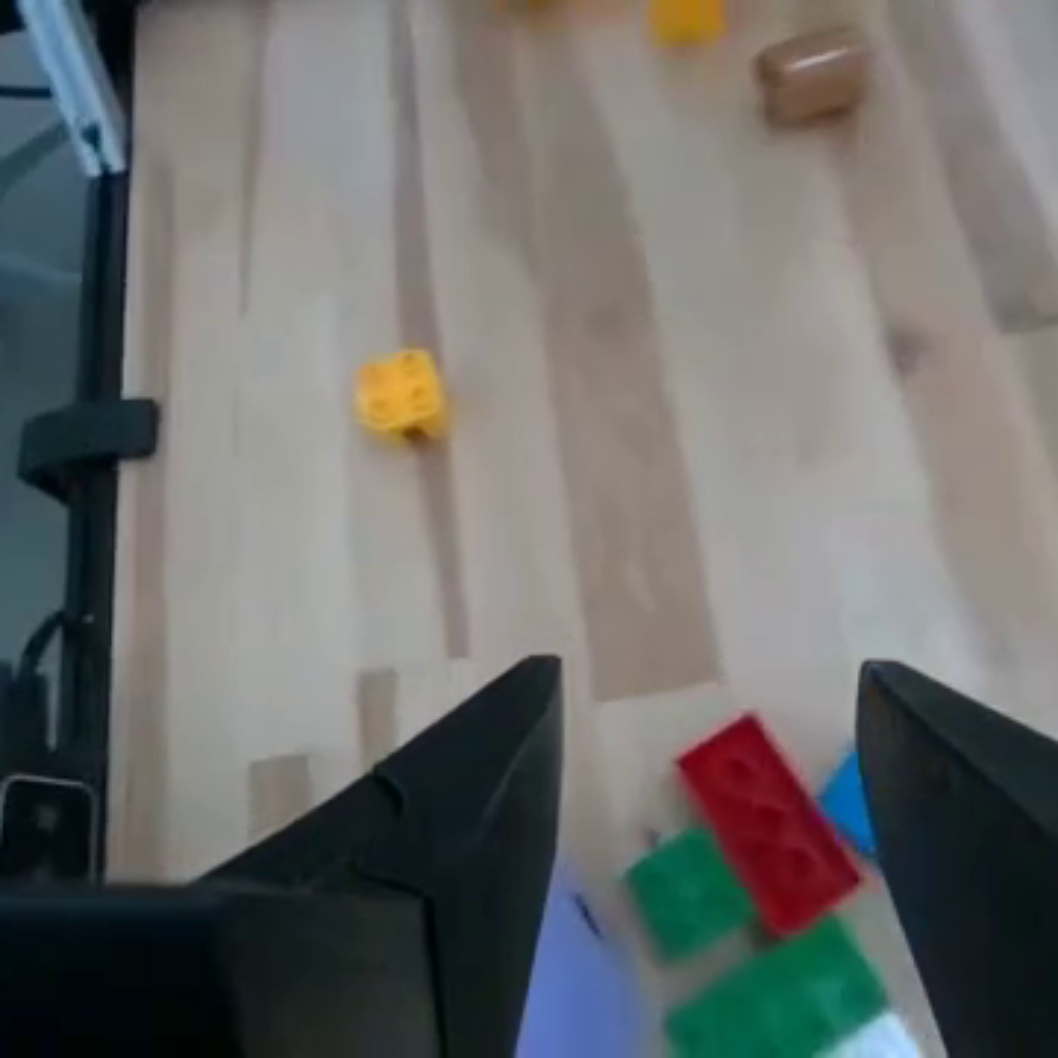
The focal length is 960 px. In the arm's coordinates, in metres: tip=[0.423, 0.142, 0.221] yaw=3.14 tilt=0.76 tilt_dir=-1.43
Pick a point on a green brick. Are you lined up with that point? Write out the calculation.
Green brick: at (686, 886)
Spot straight below the gripper: (743, 840)
Gap right in the picture: about -0.019 m
Gap up in the picture: about -0.013 m
Picture right, in the arm's axes = (cos(yaw), sin(yaw)) = (cos(3.14), sin(3.14)) = (-1.000, 0.002)
Picture up, in the arm's axes = (-sin(yaw), cos(yaw)) = (-0.002, -1.000)
Move = gap right * picture right + gap up * picture up = -0.019 * (-1.000, 0.002) + (-0.013) * (-0.002, -1.000) = (0.019, 0.013) m
Target = tip + move = (0.423, 0.142) + (0.019, 0.013) = (0.442, 0.155) m
Distance to move = sqrt(0.019^2 + 0.013^2) = 0.023 m
Lined up (within 0.02 m)? 0.023 >= 0.02, so no
